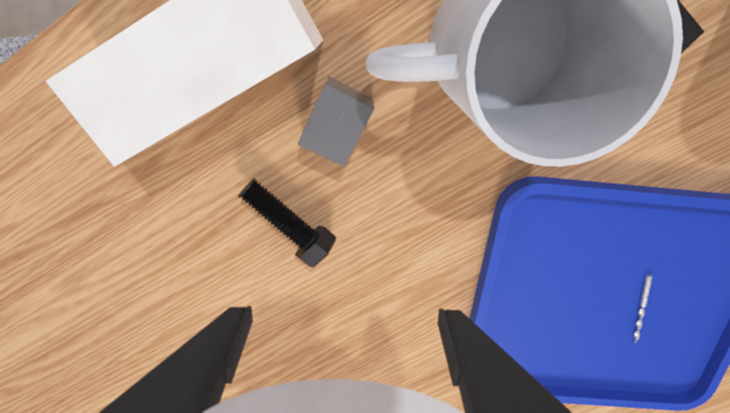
Prompt: In this picture, how far from the camera is the mug seen at 547,70?
Response: 26.8 centimetres

Prompt: closer one? the tray seen at 593,285 / the spot at 246,6
Response: the spot at 246,6

Prompt: Distance, the mug seen at 547,70 to the bolt seen at 289,224?
Response: 17.6 centimetres

Prompt: Determine whether the block seen at 337,121 is positioned at a distance of less than 12 centimetres from the camera. (yes/no)
Response: no

Prompt: What's the distance from my viewpoint to the spot at 87,67?
Response: 21.3 centimetres

Prompt: what depth is the bolt seen at 289,224 at
Response: 29.0 centimetres

Prompt: I want to know how far the spot at 504,76 is from the camera.
Response: 26.9 centimetres

